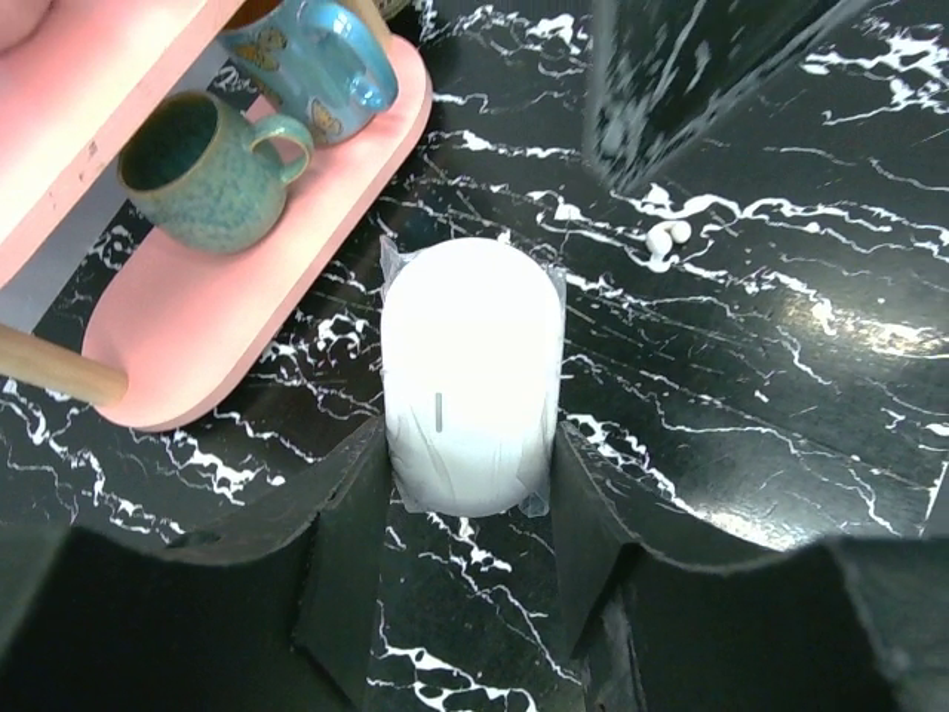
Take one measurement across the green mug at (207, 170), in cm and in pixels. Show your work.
Real size ~ 10.2 cm
Opposite edges: (171, 237), (239, 113)
Apparent size = sqrt((239 - 171)**2 + (237 - 113)**2) = 141 px
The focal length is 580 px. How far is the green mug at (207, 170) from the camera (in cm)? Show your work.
Depth = focal length * real size / apparent size = 580 * 10.2 / 141 = 42.0 cm
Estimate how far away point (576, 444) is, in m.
0.127
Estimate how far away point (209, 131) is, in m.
0.418
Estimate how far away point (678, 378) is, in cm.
34.6
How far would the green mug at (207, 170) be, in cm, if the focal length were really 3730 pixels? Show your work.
Depth = focal length * real size / apparent size = 3730 * 10.2 / 141 = 269.8 cm
